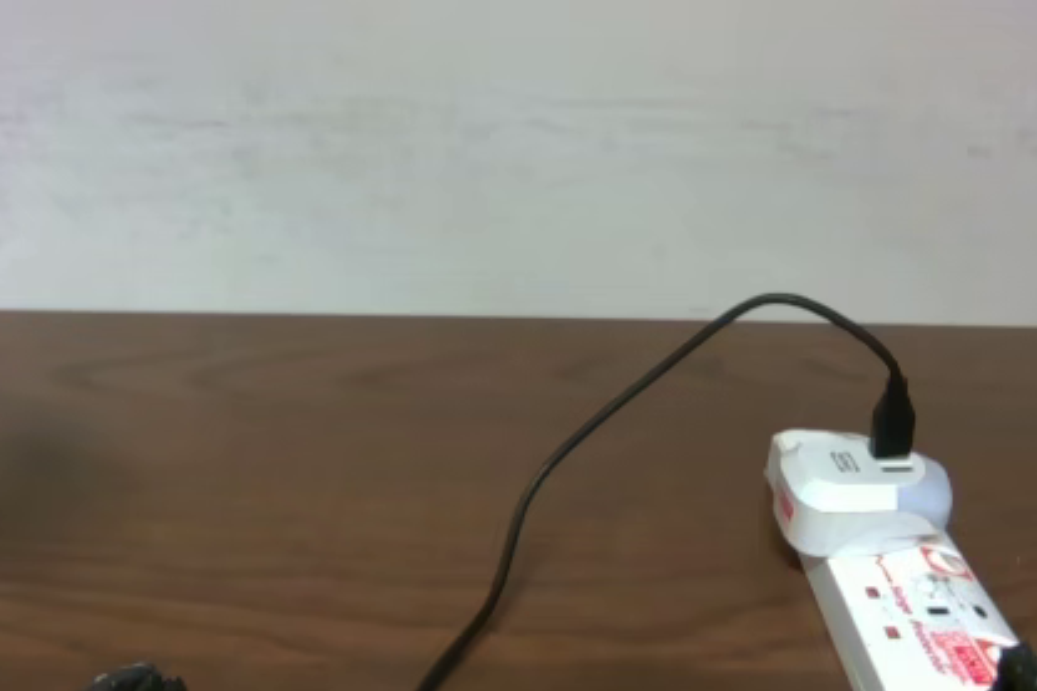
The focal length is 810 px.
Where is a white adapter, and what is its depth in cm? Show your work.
Location: (921, 632)
Endpoints: (835, 643), (977, 582)
Span in pixels = sqrt((977 - 835)^2 + (643 - 582)^2) = 155 px
Actual span ≈ 6.0 cm
Distance from the camera = focal length * actual span / span in pixels = 810 * 6.0 / 155 = 31.4 cm
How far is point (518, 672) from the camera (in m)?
0.315
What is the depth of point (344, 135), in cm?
55.1
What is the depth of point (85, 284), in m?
0.604
